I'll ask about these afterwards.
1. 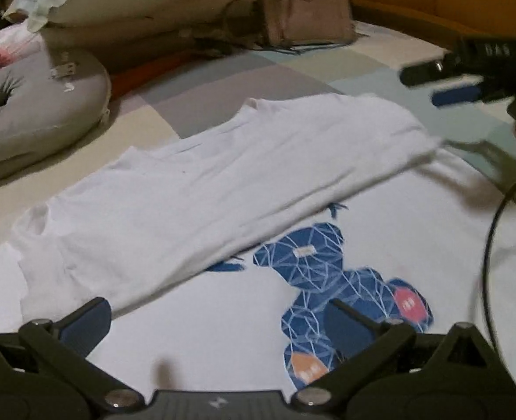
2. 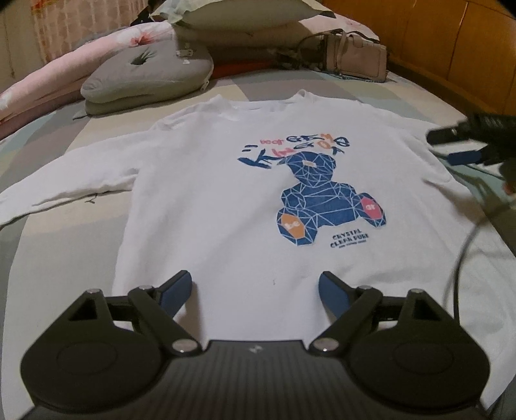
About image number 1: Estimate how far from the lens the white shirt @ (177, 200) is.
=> approximately 11.2 in
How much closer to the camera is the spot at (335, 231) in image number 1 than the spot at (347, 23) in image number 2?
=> 16.3 in
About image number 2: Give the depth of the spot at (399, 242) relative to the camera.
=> approximately 7.2 in
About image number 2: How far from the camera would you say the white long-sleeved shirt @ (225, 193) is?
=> approximately 8.9 in
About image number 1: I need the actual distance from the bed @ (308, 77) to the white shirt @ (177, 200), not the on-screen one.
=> approximately 13.0 in
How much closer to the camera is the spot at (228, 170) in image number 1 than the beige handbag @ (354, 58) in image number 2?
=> 10.1 in
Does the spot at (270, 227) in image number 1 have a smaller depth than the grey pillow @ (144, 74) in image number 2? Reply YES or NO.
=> YES
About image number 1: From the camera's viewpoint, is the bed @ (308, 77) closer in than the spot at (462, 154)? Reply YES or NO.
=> NO
